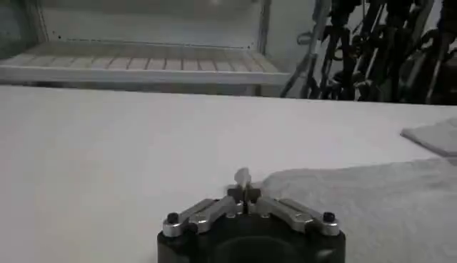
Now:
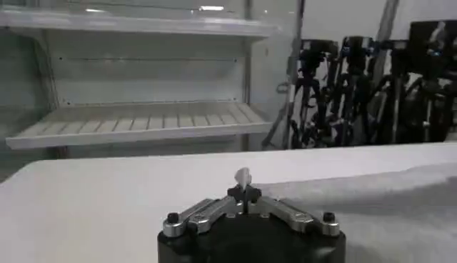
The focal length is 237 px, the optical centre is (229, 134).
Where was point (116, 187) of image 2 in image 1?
[88, 122]
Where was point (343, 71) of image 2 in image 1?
[381, 21]
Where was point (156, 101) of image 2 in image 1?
[159, 42]
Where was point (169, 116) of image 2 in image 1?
[172, 59]
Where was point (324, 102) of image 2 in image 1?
[355, 55]
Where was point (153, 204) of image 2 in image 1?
[132, 145]
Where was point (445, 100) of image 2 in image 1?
out of view
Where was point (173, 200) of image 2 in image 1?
[159, 143]
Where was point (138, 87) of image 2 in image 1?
[138, 24]
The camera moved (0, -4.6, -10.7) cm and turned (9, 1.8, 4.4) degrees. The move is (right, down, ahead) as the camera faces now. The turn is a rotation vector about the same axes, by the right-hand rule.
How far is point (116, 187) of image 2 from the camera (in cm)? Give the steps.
In image 1: (88, 122)
Lens distortion: small
Corrected for the turn = (88, 122) rotated by (-9, -1.8, -4.4) degrees = (77, 171)
Disparity in x = 77 - 116 = -39 px
Pixels from centre = 77 - 229 = -152 px
Depth = (focal length * move right - pixels from centre * move ahead) / disparity = (237 * 0 - (-152) * (-10.7)) / (-39) = (0 - 1626.4) / (-39) = -1626.4 / (-39) = 41.7 cm
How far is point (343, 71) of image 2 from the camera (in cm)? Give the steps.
In image 1: (381, 21)
Lens distortion: small
Corrected for the turn = (381, 21) rotated by (-9, -1.8, -4.4) degrees = (355, 55)
Disparity in y = 55 - 71 = -16 px
Pixels from centre = 55 - 134 = -79 px
Depth = (focal length * move down - pixels from centre * move ahead) / disparity = (237 * (-4.6) - (-79) * (-10.7)) / (-16) = (-1090.2 - 845.3) / (-16) = -1935.5 / (-16) = 121.0 cm
